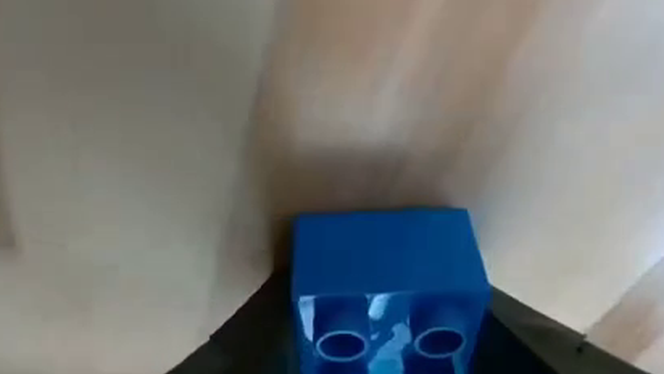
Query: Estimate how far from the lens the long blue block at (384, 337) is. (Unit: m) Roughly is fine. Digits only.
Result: 0.09
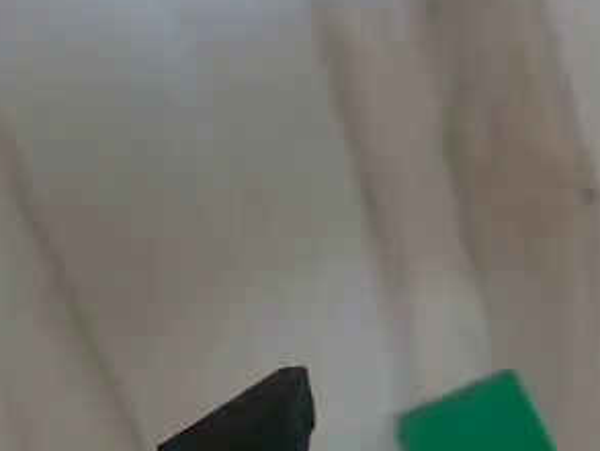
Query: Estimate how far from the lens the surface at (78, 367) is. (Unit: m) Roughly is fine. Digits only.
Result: 0.14
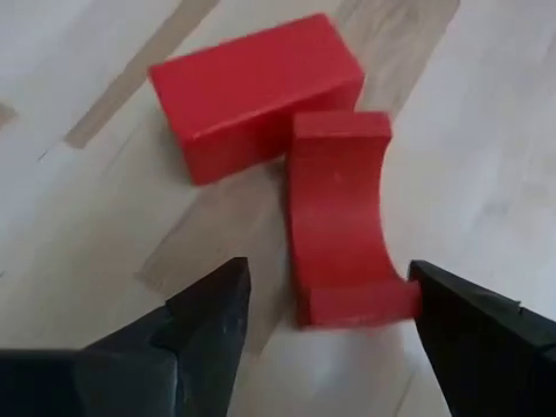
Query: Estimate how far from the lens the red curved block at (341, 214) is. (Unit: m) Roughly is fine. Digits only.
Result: 0.12
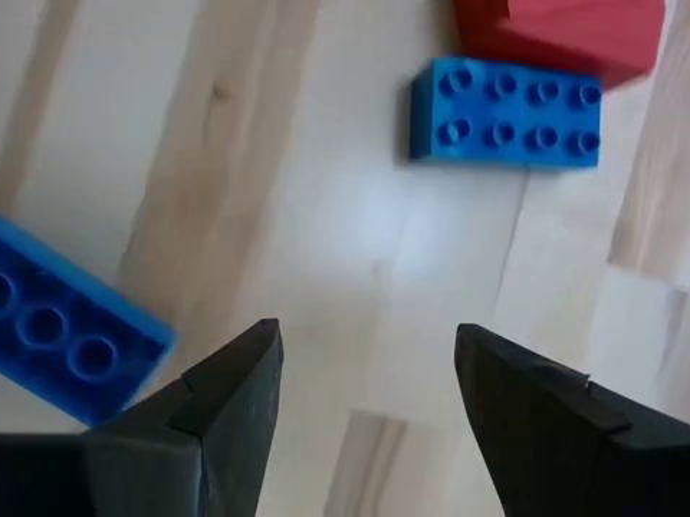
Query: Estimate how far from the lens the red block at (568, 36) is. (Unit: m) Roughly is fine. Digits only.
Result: 0.16
